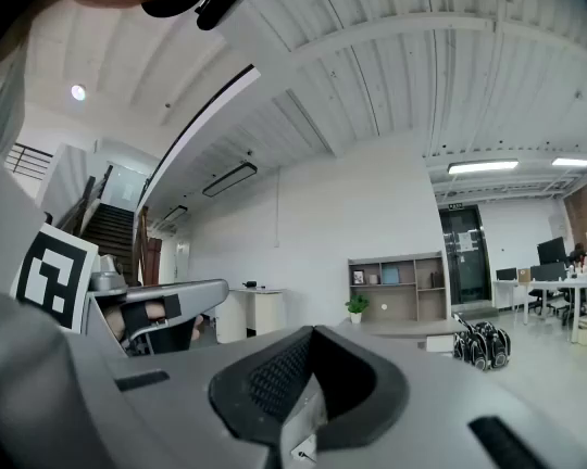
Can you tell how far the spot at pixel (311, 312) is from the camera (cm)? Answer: That's 175.4 centimetres.
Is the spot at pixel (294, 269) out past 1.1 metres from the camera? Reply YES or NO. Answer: YES
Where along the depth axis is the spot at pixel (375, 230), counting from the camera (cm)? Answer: 156.4 centimetres.
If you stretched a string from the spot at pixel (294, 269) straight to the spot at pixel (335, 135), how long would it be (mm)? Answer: Close to 1716 millimetres.
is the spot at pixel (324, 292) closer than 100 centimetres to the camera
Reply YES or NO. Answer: NO
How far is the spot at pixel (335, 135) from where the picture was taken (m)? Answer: Maybe 1.758 metres.
